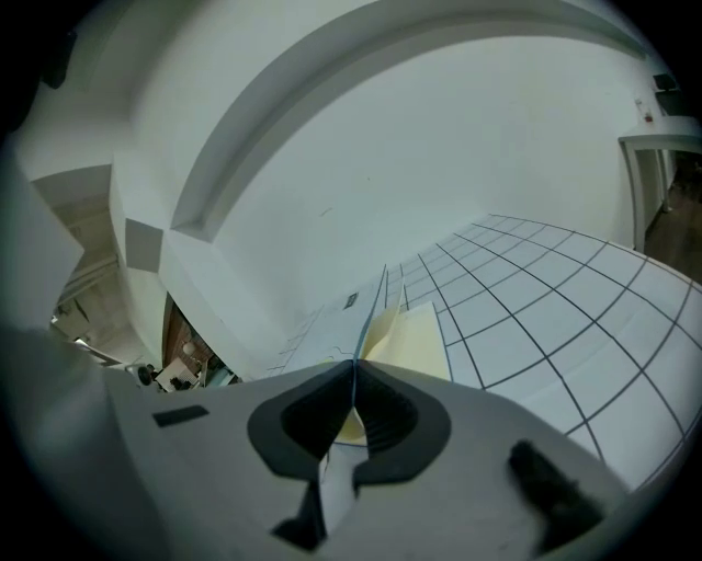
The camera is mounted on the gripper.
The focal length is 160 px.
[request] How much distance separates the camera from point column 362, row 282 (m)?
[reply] Approx. 0.60 metres.
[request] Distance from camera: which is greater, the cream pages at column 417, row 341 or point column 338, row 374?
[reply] The cream pages at column 417, row 341.
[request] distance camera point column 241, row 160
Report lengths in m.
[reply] Approx. 0.50 metres.
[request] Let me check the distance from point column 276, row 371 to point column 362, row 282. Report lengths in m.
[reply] Approx. 0.40 metres.
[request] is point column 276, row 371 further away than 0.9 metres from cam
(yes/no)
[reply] No.
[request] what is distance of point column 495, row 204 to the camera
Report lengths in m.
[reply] Approx. 0.40 metres.
